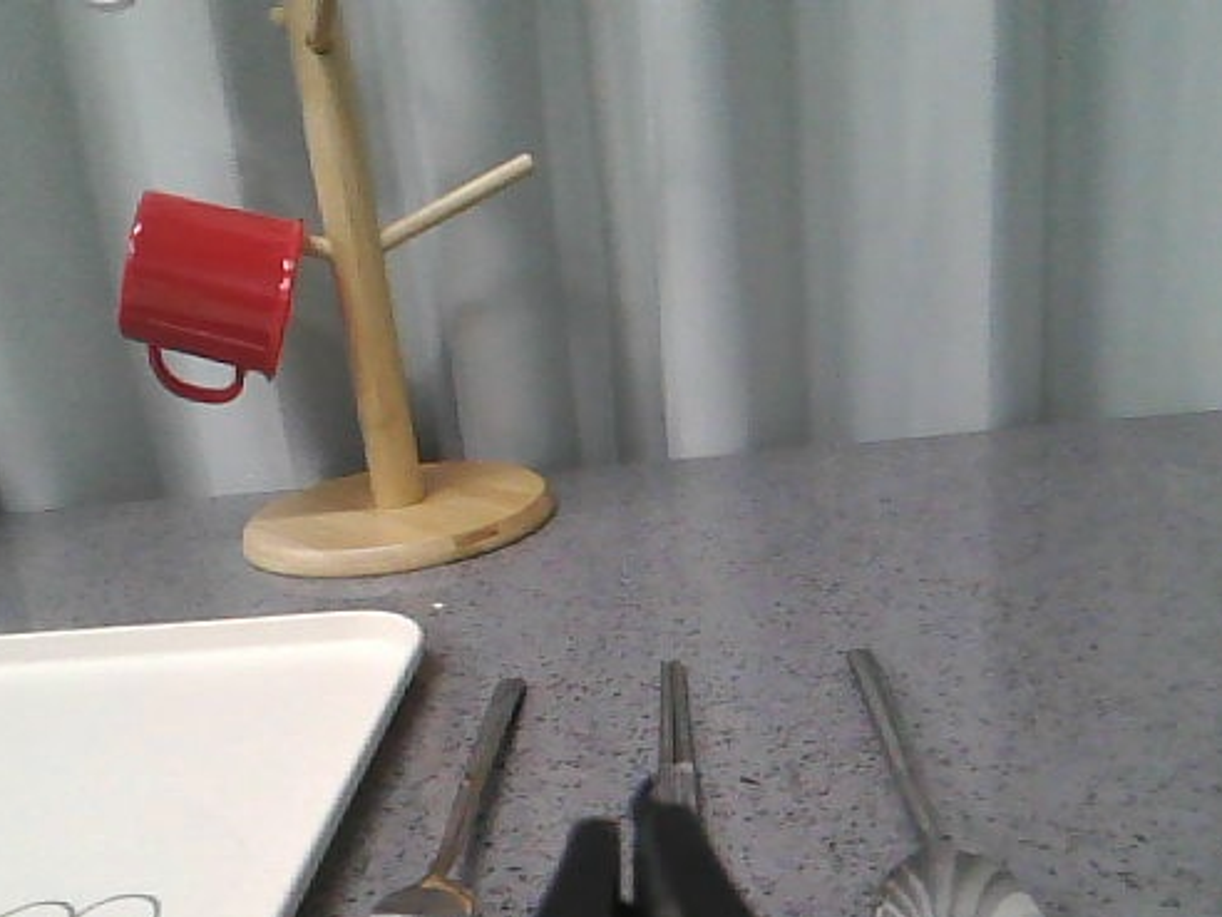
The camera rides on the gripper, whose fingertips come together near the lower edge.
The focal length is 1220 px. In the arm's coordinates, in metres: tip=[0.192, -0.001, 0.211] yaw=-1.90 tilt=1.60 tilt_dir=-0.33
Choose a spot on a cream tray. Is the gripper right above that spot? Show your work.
Cream tray: at (53, 823)
Going straight down, the gripper lands: below the picture
Error right in the picture ≈ -0.178 m
Error up in the picture ≈ 0.210 m
Picture right, in the arm's axes = (cos(yaw), sin(yaw)) = (cos(-1.90), sin(-1.90)) = (-0.323, -0.946)
Picture up, in the arm's axes = (-sin(yaw), cos(yaw)) = (0.946, -0.323)
Move = error right × picture right + error up × picture up = -0.178 × (-0.323, -0.946) + 0.210 × (0.946, -0.323) = (0.256, 0.101) m
Target = tip + move = (0.192, -0.001) + (0.256, 0.101) = (0.448, 0.100) m
Distance to move = √(0.256² + 0.101²) = 0.275 m
Lined up (within 0.02 m)? 0.275 ≥ 0.02, so no
